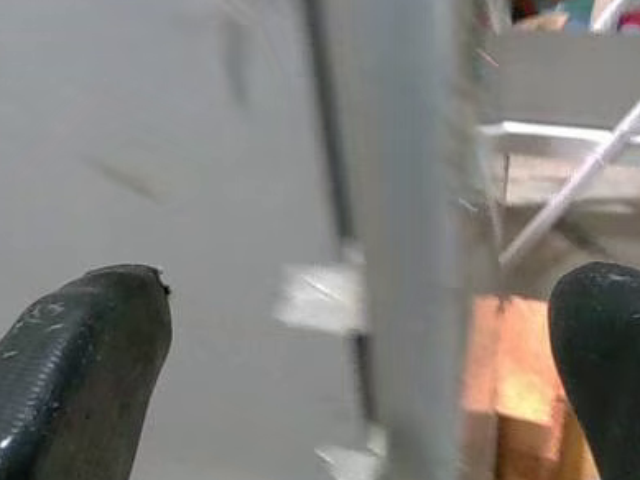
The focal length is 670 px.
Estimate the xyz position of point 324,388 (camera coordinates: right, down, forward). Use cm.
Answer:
(0.2, 7.6, 34.1)

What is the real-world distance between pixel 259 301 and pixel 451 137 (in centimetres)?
12.1

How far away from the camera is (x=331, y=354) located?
322mm

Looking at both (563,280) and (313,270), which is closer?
(563,280)

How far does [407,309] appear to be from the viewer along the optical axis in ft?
0.958

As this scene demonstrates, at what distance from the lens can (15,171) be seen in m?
0.311

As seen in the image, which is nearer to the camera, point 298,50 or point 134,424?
point 134,424

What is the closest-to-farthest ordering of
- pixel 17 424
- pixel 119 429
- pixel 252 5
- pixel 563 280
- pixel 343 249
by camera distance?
pixel 17 424 < pixel 119 429 < pixel 563 280 < pixel 252 5 < pixel 343 249

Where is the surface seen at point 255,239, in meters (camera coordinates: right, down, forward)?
(-0.028, 0.000, 0.288)

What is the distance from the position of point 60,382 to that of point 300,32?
0.179m

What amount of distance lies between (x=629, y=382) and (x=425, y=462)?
30.2cm

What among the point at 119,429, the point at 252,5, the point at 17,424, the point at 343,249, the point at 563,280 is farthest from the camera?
the point at 343,249

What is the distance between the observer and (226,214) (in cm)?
28.5

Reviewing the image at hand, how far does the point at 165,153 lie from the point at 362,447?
0.644ft

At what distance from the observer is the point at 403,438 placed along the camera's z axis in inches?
13.87

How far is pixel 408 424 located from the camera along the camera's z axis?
344mm

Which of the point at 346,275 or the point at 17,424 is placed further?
the point at 346,275

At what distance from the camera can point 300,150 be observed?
0.253 meters

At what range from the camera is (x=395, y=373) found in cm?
32.0

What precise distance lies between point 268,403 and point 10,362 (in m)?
0.306

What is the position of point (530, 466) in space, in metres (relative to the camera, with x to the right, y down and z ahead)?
(0.268, 0.288, 0.842)

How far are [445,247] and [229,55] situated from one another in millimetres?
112

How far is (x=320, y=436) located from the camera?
370 mm
